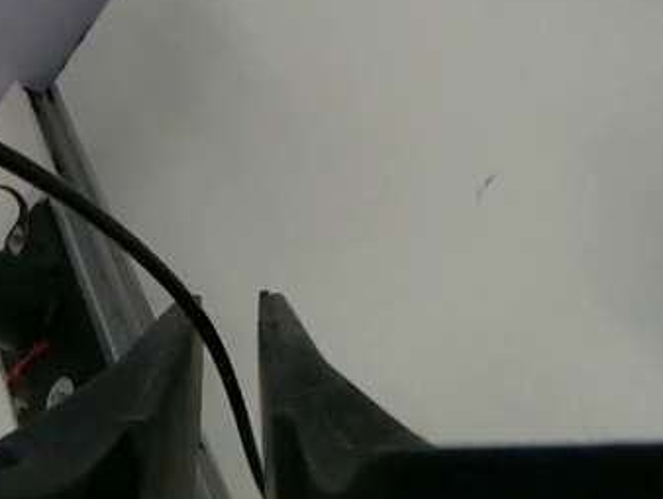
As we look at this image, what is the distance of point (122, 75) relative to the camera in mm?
580

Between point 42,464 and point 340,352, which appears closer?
point 42,464

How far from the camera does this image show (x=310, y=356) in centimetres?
10.9

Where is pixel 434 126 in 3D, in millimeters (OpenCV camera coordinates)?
(46, -56, 356)

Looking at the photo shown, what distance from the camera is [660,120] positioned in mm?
286

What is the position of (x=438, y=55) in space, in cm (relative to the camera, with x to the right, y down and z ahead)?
(5.0, -9.1, 36.8)

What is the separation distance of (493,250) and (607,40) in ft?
0.307

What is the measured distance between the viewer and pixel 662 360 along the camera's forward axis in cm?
26.1

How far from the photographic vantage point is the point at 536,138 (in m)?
0.319

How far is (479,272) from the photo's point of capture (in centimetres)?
31.7

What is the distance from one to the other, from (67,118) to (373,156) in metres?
0.349

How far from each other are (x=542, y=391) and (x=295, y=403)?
0.210 meters

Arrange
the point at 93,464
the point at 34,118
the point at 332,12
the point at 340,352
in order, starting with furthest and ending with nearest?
the point at 34,118, the point at 332,12, the point at 340,352, the point at 93,464

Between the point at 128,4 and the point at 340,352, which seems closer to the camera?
the point at 340,352

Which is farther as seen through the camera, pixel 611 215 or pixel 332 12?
pixel 332 12

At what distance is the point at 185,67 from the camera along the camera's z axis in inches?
20.55

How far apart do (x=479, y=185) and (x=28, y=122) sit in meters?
0.475

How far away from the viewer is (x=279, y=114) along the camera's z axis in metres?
0.435

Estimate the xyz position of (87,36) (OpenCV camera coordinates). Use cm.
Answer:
(-21.3, -18.6, 65.4)

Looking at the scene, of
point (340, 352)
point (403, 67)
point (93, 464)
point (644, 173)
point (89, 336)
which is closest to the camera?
point (93, 464)

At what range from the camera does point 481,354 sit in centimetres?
30.5

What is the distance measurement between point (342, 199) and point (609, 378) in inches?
6.13

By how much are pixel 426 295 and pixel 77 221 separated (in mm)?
318
